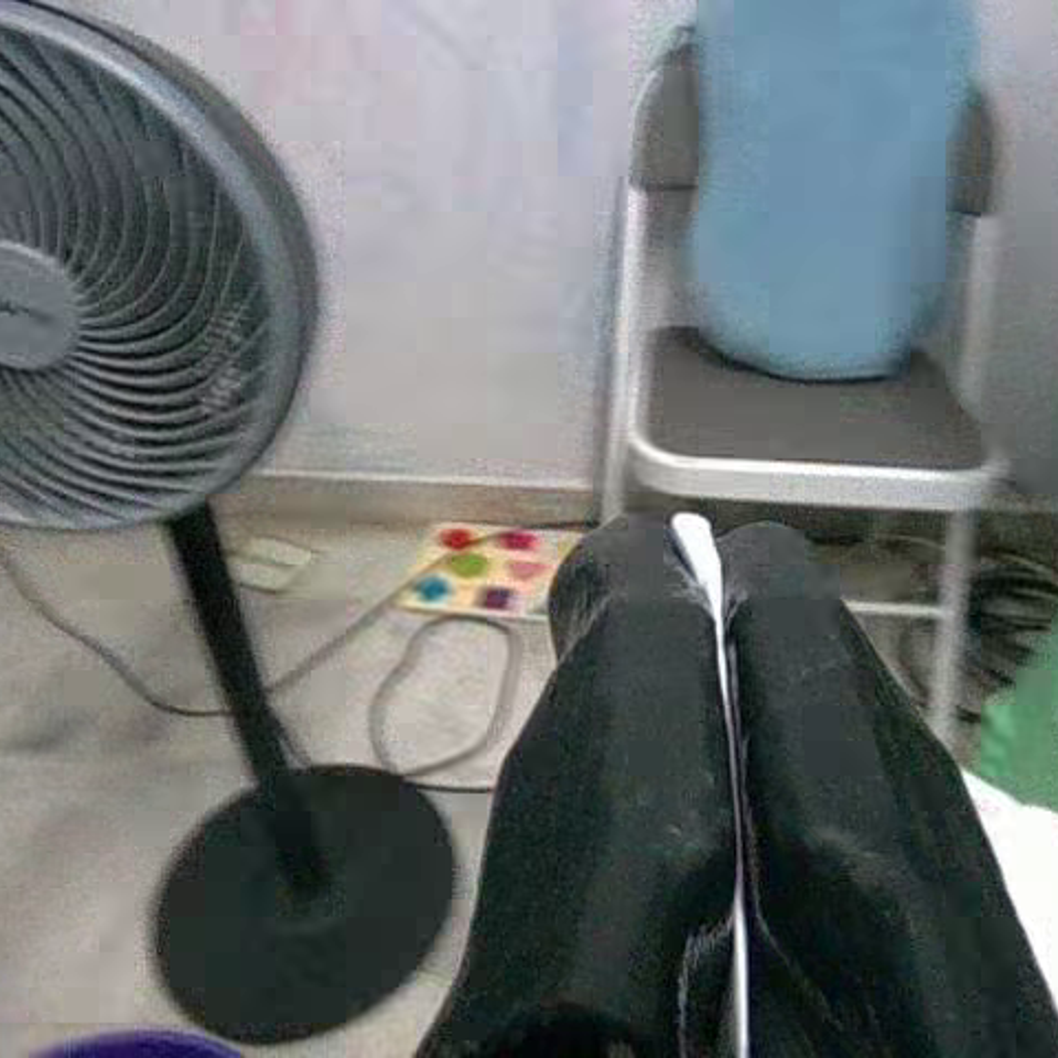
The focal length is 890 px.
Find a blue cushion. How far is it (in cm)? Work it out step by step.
Pixel: (832, 179)
Edge pixels: (699, 184), (952, 192)
Span in pixels = √((952 - 699)² + (192 - 184)²) = 253 px
Actual span ≈ 25.9 cm
Distance from the camera = focal length · actual span / span in pixels = 890 · 25.9 / 253 = 91.1 cm
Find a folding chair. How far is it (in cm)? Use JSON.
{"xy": [805, 430], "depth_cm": 85.4}
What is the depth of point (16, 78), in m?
0.386
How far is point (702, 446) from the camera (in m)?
0.834
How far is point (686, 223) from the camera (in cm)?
100.7
